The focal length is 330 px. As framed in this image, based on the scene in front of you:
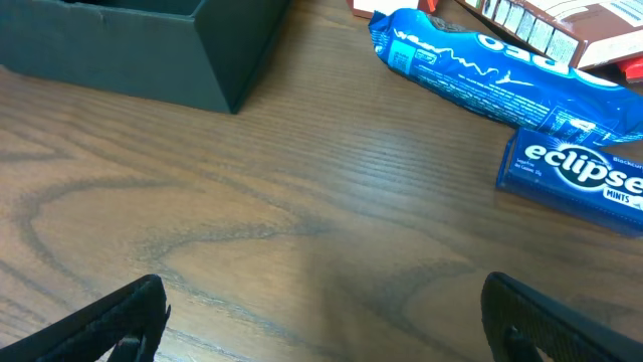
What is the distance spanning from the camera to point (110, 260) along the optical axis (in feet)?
0.629

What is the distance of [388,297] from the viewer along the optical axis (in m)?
0.175

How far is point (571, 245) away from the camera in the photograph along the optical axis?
183mm

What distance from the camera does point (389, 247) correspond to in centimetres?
18.8

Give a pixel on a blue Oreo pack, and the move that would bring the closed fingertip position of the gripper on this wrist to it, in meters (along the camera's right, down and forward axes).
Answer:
(493, 69), offset (0.109, -0.103, 0.106)

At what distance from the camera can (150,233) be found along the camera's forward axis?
0.199 meters

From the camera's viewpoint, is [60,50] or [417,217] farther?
[60,50]

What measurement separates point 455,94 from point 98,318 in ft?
0.737

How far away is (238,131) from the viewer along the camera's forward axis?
0.765 feet

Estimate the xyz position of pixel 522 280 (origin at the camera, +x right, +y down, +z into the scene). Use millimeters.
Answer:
(111, 55, 176)

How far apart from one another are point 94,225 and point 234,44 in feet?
0.487

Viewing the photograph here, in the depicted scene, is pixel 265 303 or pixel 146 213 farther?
pixel 146 213

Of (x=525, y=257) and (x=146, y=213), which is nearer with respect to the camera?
(x=525, y=257)

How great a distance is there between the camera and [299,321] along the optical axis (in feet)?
0.562

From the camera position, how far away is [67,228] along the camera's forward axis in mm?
203

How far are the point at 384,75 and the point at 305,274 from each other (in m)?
0.161

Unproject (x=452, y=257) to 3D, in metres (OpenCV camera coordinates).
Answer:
(0.076, 0.044, 0.183)
